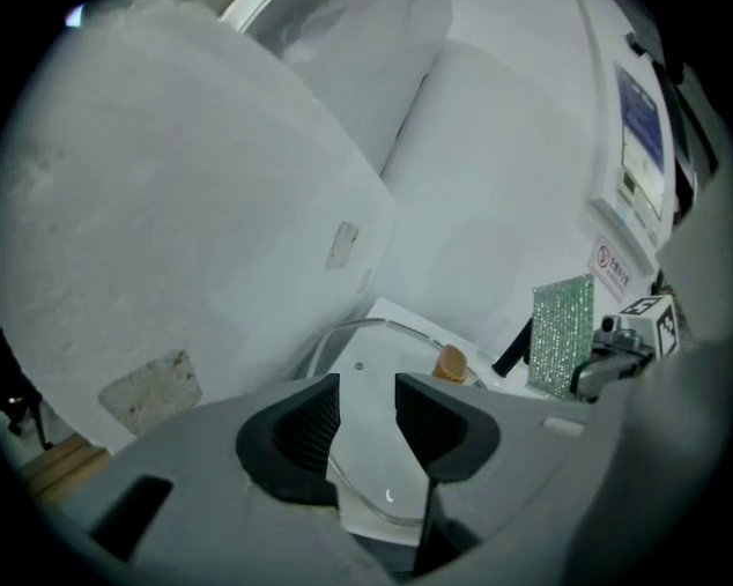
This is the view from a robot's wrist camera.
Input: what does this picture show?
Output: it's a fisheye view from a gripper, with its two black-tipped jaws pointed at a white surface and a sparkly green sponge-like pad held by another gripper on the right.
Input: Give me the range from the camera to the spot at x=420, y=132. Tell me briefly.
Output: The scene depth at the spot at x=420, y=132 is 33.0 cm.
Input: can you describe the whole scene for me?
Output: a grey gripper with black fingertips reaches in from the bottom, over a white surface with a clear rounded outline and a small orange-brown object on it. big smooth white panels surround it, with a display-like panel and a small sign on the right. another gripper with a black and white marker cube sits at the right, next to a shiny green pad.
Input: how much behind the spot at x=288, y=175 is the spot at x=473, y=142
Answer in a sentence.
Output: Subtracting the depth of the spot at x=288, y=175 from that of the spot at x=473, y=142 gives 21.3 cm.
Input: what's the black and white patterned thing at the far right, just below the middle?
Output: it's a white cube with black square marker patterns on it.
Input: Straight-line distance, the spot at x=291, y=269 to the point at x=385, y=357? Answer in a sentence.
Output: A straight line from the spot at x=291, y=269 to the point at x=385, y=357 would be 20.1 cm long.
